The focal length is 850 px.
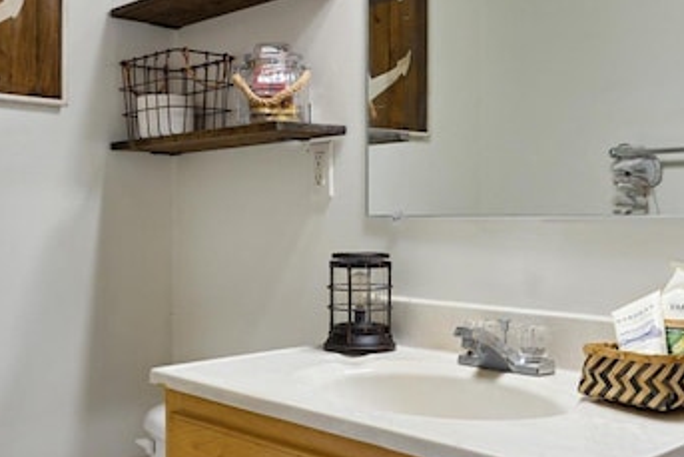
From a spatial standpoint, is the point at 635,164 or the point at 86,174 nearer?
the point at 635,164

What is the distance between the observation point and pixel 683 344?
45.8 inches

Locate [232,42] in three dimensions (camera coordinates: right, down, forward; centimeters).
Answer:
(-27, -45, 207)

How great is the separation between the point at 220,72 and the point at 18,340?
787mm

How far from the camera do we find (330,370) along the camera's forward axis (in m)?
1.46

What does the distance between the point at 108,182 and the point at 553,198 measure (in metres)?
1.15

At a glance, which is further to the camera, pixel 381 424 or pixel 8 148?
pixel 8 148

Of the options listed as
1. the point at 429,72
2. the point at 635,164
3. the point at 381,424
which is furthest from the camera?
the point at 429,72

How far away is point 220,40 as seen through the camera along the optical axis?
2112mm

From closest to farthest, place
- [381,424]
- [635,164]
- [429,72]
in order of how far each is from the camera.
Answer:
[381,424]
[635,164]
[429,72]

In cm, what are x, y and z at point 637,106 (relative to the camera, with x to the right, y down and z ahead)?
(48, -20, 137)

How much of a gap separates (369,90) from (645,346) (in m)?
0.79

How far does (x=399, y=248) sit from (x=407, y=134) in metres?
0.23

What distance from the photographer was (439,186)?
64.3 inches

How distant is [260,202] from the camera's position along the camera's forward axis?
2005mm

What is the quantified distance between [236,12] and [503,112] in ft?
2.63

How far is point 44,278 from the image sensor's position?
2.01 metres

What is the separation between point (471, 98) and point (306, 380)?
0.62 meters

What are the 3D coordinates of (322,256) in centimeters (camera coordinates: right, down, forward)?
(-4, 6, 186)

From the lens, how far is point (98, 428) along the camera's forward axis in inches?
83.1

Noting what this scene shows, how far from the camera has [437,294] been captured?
163cm

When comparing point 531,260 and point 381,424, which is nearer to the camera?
point 381,424

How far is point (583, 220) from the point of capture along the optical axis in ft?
4.66
